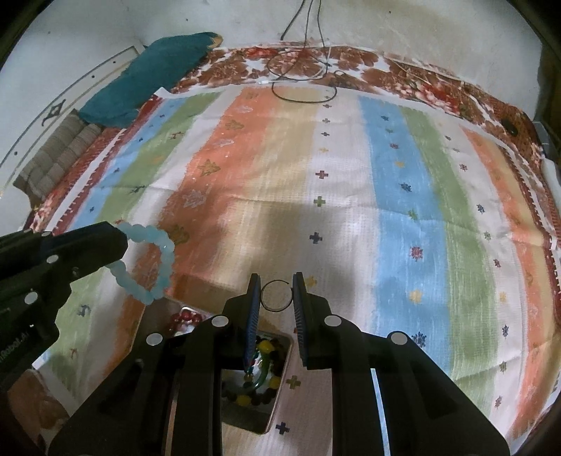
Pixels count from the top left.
When the spot at pixel x=239, y=305 and the spot at pixel x=202, y=259 are compared by camera distance, the farther is the spot at pixel x=202, y=259.
When the spot at pixel x=103, y=154 and the spot at pixel x=95, y=235 are compared by camera distance, the farther is the spot at pixel x=103, y=154.
When the spot at pixel x=204, y=74 and the spot at pixel x=357, y=214 are compared by camera distance, the farther is the spot at pixel x=204, y=74.
Measured in 3D, the distance from the spot at pixel x=202, y=259 to the spot at pixel x=204, y=74 is 720 millimeters.
